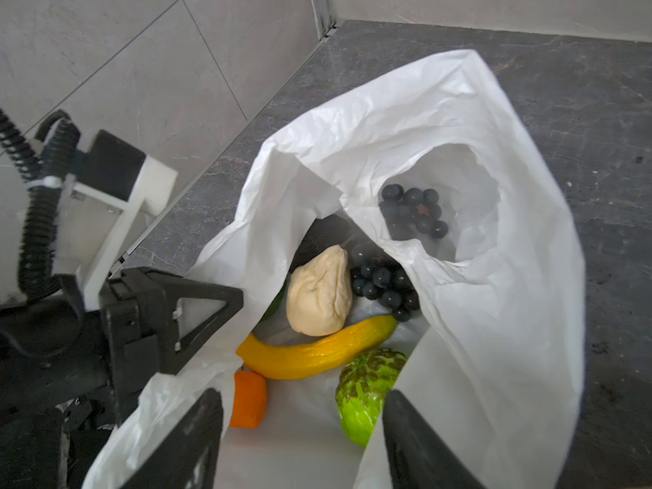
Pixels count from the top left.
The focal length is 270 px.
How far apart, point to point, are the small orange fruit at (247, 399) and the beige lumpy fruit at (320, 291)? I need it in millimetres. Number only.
118
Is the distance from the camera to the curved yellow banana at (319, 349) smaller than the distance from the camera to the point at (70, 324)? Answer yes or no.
no
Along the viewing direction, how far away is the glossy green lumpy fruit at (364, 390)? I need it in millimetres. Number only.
216
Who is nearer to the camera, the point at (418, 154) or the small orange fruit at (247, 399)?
point at (418, 154)
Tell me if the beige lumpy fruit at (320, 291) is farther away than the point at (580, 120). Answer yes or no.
no
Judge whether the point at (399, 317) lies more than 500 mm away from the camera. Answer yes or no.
no
